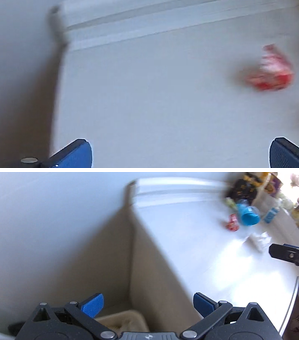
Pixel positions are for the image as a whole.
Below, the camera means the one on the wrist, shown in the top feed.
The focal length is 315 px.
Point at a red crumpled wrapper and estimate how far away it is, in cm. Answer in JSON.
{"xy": [267, 70], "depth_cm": 29.0}
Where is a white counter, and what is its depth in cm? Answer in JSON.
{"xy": [172, 95], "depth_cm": 30.7}
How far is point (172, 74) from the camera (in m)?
0.328
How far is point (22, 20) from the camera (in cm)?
35.7
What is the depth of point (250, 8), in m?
0.388
